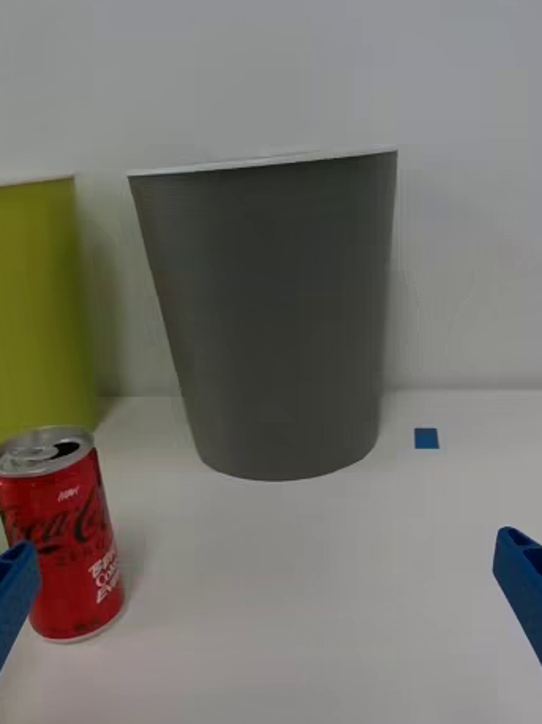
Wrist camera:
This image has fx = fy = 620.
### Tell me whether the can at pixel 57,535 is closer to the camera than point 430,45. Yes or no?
yes

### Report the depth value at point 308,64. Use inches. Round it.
21 in

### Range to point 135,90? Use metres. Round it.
0.55 m

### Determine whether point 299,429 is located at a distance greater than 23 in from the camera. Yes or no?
no

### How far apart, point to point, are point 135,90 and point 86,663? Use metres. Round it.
0.46 m

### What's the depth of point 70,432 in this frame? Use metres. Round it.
0.33 m

